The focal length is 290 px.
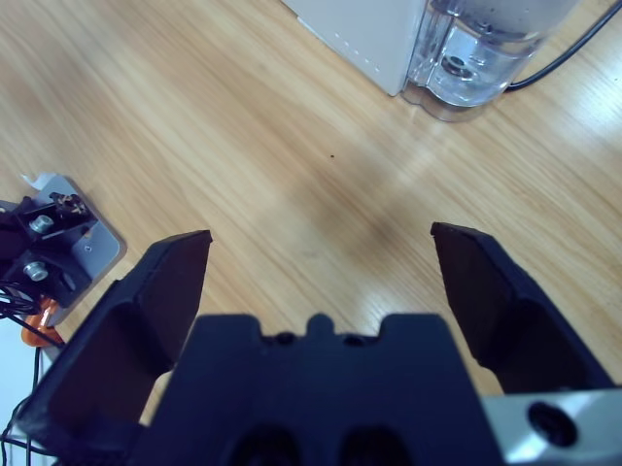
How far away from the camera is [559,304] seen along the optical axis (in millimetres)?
229

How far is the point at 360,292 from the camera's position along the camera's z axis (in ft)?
0.81

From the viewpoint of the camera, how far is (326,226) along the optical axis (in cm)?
25.5

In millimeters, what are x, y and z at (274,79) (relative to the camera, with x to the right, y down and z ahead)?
(-42, -160, 274)

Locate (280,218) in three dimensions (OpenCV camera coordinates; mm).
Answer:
(-35, -25, 260)

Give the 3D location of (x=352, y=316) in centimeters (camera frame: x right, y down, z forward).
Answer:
(2.8, 6.0, 24.6)

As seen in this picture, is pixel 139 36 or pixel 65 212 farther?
pixel 139 36

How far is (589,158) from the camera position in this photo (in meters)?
0.24

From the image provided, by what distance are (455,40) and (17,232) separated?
1.174ft

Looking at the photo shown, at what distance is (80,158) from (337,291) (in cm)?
29.0

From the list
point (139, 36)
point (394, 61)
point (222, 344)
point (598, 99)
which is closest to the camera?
point (222, 344)

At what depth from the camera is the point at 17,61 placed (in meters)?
0.31

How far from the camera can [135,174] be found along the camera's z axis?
0.917 ft

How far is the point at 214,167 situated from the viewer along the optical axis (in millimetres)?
272

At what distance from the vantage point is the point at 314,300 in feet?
0.82

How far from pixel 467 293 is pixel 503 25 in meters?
0.16

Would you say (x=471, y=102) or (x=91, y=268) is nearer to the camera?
(x=471, y=102)

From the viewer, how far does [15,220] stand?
233 mm

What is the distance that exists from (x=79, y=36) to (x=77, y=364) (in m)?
0.41

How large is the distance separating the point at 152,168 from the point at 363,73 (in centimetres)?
21.9

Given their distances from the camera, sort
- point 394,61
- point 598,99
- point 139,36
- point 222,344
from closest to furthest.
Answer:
point 222,344 → point 394,61 → point 598,99 → point 139,36

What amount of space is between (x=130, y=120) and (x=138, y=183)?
66 millimetres
